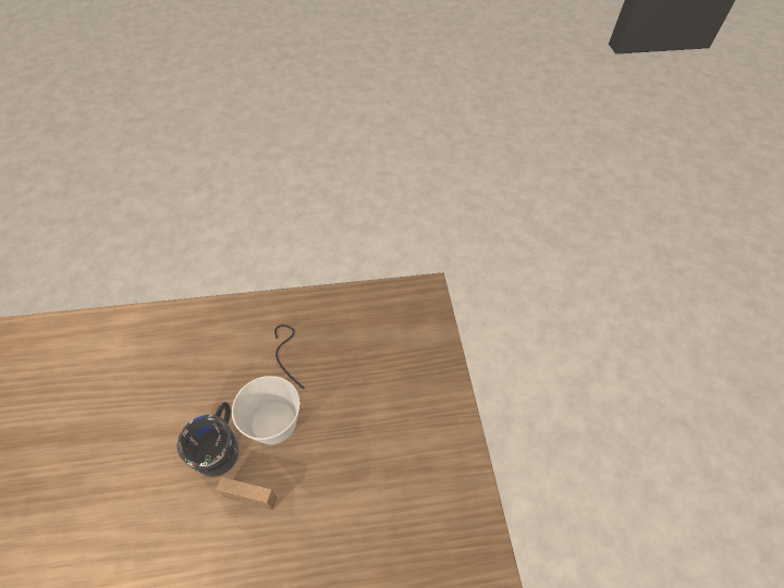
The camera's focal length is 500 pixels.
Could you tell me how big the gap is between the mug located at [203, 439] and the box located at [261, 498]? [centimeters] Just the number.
1.7
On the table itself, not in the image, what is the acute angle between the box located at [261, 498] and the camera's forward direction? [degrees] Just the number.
78
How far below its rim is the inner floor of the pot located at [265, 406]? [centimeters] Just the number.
7.3
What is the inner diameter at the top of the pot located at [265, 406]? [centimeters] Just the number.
11.0
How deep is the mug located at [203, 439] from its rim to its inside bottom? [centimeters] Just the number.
7.4
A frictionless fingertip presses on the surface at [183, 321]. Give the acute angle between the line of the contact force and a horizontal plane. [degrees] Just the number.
90
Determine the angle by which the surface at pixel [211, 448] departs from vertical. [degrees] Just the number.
90
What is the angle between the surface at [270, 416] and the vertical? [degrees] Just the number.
90
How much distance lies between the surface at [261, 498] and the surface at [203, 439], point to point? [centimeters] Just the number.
17.1
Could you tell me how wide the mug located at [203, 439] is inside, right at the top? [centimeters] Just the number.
7.6
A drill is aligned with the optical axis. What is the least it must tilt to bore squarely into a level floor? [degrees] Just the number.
35
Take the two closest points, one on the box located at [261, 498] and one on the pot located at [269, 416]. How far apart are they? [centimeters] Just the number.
6.7
